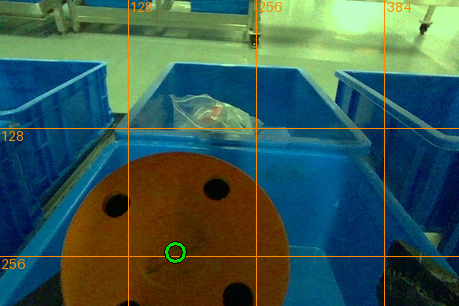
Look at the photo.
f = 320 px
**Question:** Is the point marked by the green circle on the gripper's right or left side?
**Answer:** left

